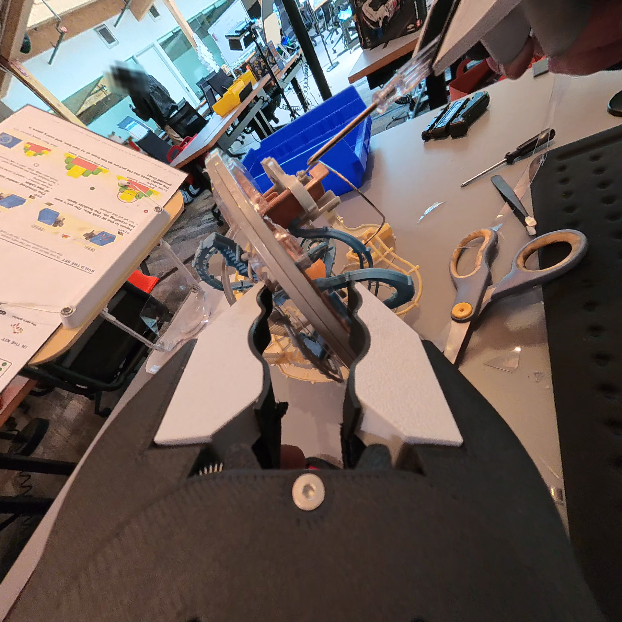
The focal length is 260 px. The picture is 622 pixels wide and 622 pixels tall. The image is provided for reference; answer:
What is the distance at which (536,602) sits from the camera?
38 mm

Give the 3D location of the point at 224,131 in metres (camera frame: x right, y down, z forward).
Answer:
(-0.675, -1.408, 2.049)

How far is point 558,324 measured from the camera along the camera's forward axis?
0.658 feet

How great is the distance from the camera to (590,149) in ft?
0.863

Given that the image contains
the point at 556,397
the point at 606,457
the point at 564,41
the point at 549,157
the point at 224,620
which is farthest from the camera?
the point at 549,157

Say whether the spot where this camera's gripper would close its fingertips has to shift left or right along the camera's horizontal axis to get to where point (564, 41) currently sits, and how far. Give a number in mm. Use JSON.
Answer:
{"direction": "right", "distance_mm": 124}

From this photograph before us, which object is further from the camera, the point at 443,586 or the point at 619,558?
the point at 619,558

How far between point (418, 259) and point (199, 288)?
422 mm

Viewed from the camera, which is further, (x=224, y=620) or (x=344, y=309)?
(x=344, y=309)

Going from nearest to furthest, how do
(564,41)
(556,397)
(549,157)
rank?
(564,41) < (556,397) < (549,157)

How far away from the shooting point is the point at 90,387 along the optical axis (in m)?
1.145

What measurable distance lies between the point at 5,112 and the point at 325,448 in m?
8.339

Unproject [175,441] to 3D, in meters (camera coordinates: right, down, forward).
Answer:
(-0.032, 0.031, 0.062)

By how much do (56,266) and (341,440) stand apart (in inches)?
16.77

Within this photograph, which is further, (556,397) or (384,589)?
(556,397)

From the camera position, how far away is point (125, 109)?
4876 millimetres

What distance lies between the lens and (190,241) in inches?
129.65

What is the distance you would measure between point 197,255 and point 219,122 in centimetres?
270.1

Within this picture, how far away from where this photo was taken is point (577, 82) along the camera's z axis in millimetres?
353

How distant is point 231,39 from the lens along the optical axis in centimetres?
234.0

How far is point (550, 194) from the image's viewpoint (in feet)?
0.855

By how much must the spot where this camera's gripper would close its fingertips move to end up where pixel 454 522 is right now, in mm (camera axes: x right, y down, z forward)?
(25, 52, -106)

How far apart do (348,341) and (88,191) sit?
0.504m

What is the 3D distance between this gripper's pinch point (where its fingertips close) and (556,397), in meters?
0.189

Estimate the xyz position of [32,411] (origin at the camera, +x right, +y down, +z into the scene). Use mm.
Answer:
(-2825, 1024, 2647)

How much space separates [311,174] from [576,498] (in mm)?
237

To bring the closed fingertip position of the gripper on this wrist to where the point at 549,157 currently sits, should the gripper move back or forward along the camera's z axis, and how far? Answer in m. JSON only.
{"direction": "forward", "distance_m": 0.136}
